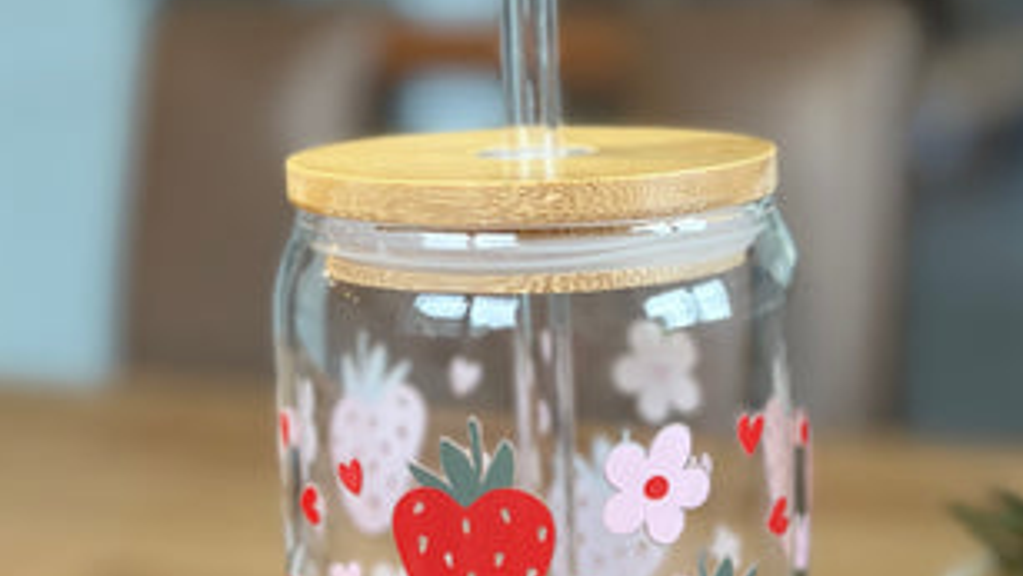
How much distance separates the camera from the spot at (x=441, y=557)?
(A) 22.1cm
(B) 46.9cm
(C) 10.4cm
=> B
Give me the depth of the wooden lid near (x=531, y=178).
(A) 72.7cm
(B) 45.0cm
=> B
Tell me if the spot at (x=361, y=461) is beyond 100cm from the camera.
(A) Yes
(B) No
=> B
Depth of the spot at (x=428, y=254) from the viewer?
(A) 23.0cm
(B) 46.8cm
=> B
